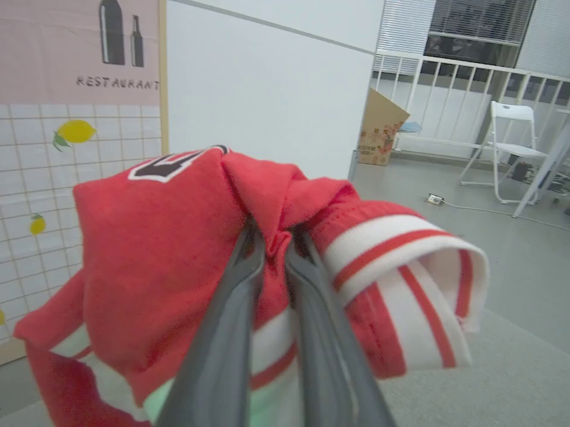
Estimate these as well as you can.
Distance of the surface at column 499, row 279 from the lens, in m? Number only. 1.384
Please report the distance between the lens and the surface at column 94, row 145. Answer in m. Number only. 0.553
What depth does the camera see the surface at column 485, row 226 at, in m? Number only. 1.880
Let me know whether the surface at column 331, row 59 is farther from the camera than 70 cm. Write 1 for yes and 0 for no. 1
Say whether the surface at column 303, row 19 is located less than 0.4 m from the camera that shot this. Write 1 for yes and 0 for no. 0
